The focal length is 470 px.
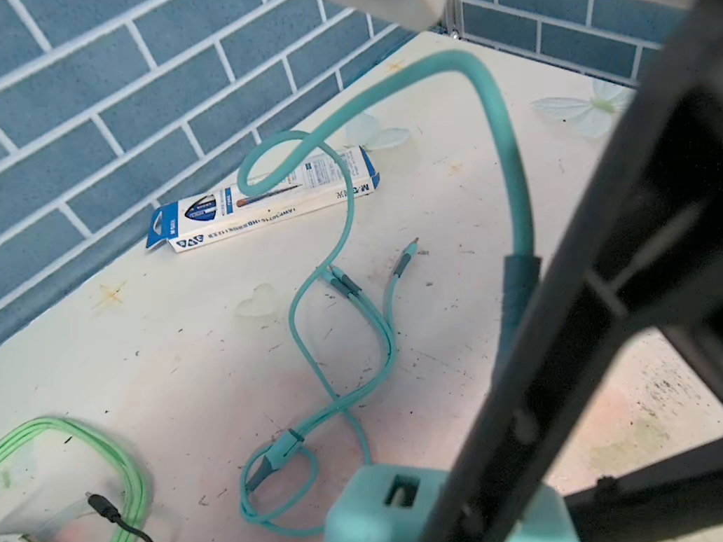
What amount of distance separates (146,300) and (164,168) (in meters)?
0.138

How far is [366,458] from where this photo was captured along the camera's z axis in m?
0.279

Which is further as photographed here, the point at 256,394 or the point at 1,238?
the point at 1,238

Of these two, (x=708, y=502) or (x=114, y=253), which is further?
(x=114, y=253)

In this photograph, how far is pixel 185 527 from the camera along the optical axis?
0.287m

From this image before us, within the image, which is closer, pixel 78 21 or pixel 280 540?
pixel 280 540

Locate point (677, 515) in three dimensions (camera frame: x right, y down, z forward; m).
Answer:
(0.059, 0.042, 0.074)

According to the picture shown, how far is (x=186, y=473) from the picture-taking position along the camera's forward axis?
1.019ft

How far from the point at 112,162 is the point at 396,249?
265 mm

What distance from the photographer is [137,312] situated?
1.373ft

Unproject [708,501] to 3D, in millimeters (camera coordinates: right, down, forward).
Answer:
(63, 39, 72)

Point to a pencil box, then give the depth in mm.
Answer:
[262,211], 444 mm

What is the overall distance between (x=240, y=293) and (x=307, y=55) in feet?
0.937

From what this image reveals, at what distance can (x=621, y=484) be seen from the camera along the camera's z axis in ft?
0.273

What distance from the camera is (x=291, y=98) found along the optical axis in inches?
22.54

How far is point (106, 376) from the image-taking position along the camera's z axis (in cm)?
38.2

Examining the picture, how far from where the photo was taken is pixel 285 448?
0.942 ft

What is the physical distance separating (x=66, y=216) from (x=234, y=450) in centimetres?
27.1
